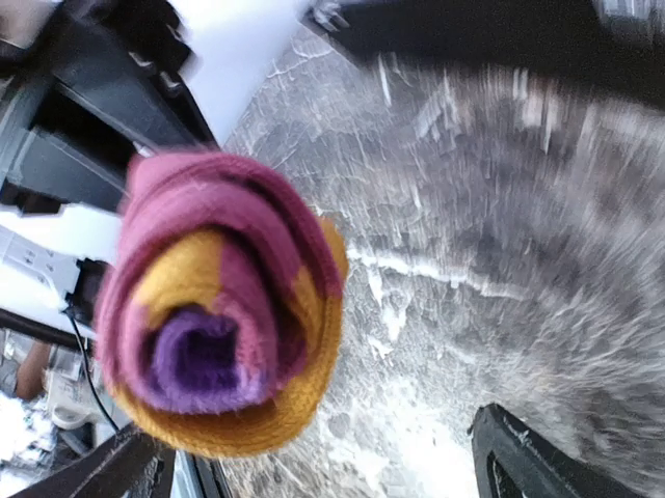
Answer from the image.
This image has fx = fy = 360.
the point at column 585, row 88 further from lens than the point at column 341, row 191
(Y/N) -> N.
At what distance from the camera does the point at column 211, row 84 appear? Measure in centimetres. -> 54.7 cm.
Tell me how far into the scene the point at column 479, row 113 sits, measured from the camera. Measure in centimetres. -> 18.9 cm.
